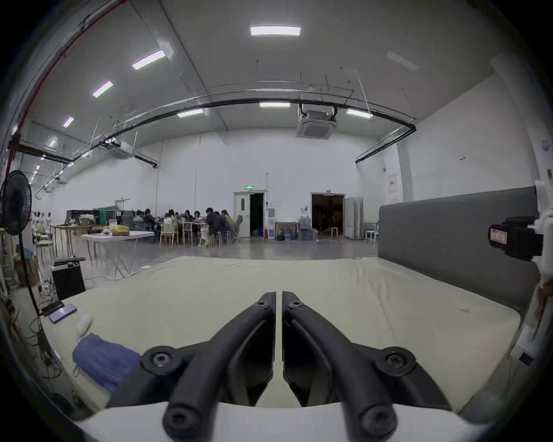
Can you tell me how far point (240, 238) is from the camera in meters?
6.95

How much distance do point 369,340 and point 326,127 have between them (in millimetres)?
4620

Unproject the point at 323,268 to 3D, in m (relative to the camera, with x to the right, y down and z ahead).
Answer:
(0.355, 0.358, 1.173)

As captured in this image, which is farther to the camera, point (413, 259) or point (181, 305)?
point (413, 259)

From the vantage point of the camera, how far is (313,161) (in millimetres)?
7285

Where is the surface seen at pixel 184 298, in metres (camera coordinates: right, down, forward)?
(-0.437, 0.364, 0.641)

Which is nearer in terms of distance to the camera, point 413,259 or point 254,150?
point 413,259

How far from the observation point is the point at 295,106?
5445mm

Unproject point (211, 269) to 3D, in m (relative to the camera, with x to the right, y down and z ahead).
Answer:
(-0.478, 0.355, 1.113)

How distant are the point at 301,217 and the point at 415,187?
5.80 metres

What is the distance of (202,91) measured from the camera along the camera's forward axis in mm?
4056

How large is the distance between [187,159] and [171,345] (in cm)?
864.6

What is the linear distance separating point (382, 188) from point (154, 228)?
10.43 meters

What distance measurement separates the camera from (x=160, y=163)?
6999 mm

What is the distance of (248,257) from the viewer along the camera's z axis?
12.429ft

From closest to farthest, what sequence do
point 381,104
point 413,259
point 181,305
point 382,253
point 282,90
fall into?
1. point 181,305
2. point 413,259
3. point 382,253
4. point 282,90
5. point 381,104

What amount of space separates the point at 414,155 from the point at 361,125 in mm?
3030

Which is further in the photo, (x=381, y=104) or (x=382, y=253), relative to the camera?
(x=381, y=104)

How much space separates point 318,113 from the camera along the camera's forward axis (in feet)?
11.67

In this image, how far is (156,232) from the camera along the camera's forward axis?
4.87 meters

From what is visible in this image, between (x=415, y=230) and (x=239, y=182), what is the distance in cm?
709.8

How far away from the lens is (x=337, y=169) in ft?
24.02

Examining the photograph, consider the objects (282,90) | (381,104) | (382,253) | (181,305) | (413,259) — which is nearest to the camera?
(181,305)
